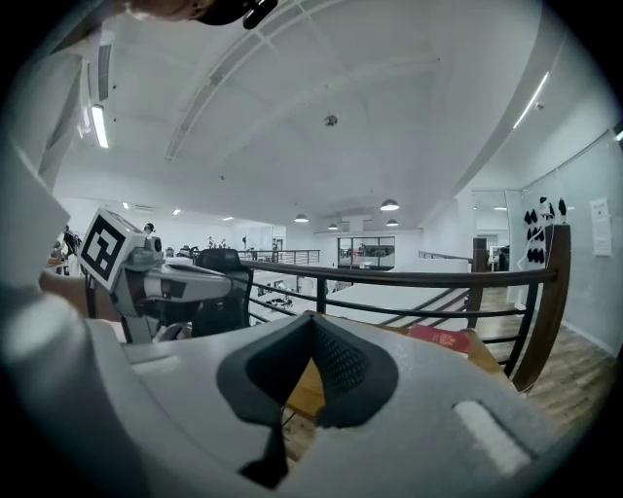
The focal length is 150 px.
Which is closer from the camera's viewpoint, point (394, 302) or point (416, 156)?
point (394, 302)

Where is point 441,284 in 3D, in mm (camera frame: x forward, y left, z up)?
(613, -687, -210)

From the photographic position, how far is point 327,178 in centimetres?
396.7

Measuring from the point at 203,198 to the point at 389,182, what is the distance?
5.549 metres

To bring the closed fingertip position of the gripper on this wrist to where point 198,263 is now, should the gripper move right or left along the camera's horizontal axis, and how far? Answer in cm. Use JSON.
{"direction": "left", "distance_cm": 83.0}

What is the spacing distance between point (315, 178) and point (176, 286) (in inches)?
170.01

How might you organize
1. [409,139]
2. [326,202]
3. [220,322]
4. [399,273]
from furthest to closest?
[326,202] > [409,139] > [220,322] > [399,273]

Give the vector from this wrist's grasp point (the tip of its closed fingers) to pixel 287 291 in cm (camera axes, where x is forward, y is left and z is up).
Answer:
(107.0, 18.6, -33.3)

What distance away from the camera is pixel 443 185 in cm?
223.5

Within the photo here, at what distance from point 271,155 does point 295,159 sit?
1.918ft

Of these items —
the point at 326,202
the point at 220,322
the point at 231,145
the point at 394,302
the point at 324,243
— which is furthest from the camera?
the point at 324,243

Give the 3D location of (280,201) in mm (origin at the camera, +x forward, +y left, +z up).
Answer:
(5050, 1071, 1522)

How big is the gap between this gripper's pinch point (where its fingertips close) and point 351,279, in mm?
817

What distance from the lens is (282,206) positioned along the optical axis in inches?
205.59

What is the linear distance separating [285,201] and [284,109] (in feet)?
10.853

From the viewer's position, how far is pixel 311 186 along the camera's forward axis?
4.344 metres

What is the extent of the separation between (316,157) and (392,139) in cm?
172.6

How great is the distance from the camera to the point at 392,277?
744 millimetres

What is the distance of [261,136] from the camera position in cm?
254.6

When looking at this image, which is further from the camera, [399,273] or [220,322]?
[220,322]

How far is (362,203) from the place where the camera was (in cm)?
536.4

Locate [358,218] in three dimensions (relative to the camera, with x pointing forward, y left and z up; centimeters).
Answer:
(598.9, -200.8, 111.2)

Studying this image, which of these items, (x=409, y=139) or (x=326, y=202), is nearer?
(x=409, y=139)

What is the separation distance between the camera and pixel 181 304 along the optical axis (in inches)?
5.24

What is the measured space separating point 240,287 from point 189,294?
103.4cm

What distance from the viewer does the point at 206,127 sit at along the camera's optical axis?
2071mm

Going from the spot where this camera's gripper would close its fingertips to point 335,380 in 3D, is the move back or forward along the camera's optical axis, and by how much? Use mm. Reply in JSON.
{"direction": "back", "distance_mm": 36}
